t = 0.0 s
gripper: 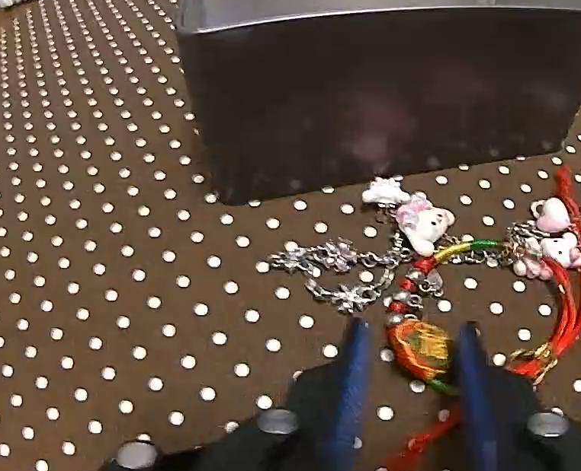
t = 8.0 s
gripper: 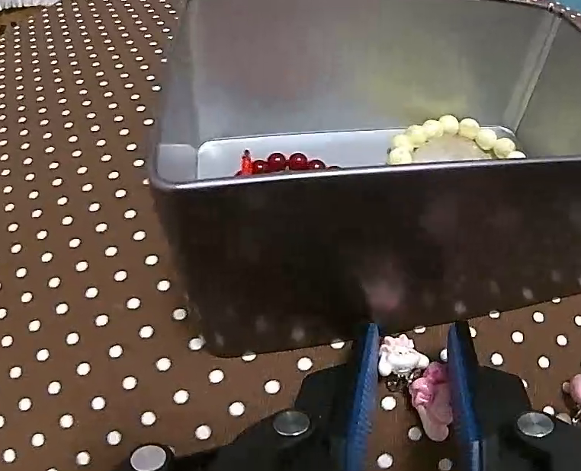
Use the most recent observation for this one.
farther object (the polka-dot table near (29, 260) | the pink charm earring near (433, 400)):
The polka-dot table.
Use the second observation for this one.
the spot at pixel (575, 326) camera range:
13.7 cm.
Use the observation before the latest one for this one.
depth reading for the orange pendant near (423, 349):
12.2 cm.
